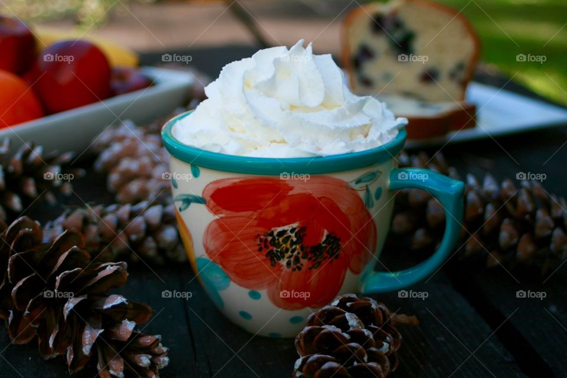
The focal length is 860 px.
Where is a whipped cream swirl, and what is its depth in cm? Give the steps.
Location: (286, 108)
Opposite edges: (181, 119), (406, 121)
Size in the image = √((406 - 181)² + (121 - 119)²) = 225 px
Actual size ≈ 10.4 cm
Depth = focal length × actual size / size in the image = 860 × 10.4 / 225 = 39.8 cm
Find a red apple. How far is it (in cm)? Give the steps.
Location: (72, 75)
Opposite edges: (33, 89), (108, 63)
Size in the image = √((108 - 33)² + (89 - 63)²) = 79 px
Actual size ≈ 5.3 cm
Depth = focal length × actual size / size in the image = 860 × 5.3 / 79 = 57.7 cm
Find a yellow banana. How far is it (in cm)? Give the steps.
Location: (102, 44)
Opposite edges: (32, 29), (139, 59)
Size in the image = √((139 - 32)² + (59 - 29)²) = 111 px
Actual size ≈ 9.4 cm
Depth = focal length × actual size / size in the image = 860 × 9.4 / 111 = 72.8 cm
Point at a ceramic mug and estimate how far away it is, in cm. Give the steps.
Location: (296, 228)
Opposite edges: (181, 233), (459, 221)
Size in the image = √((459 - 181)² + (233 - 221)²) = 278 px
Actual size ≈ 12.7 cm
Depth = focal length × actual size / size in the image = 860 × 12.7 / 278 = 39.3 cm
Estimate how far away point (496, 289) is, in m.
0.442
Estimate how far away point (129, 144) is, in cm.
53.8
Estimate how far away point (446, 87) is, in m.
0.729
